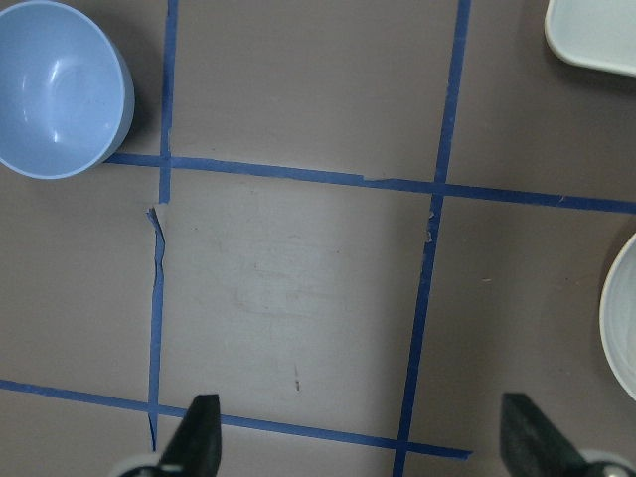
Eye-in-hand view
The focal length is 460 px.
- Can you see if the blue bowl at (67, 93) is left of the fingertips?
A) Yes B) No
- A
- Depth to the blue bowl at (67, 93), please.
A) 40.3 centimetres B) 20.8 centimetres
- A
- Quick one: in the hand's frame, is the blue bowl at (67, 93) up or down from the tool line, and how far?
A) down 15.7 centimetres B) up 15.7 centimetres
- B
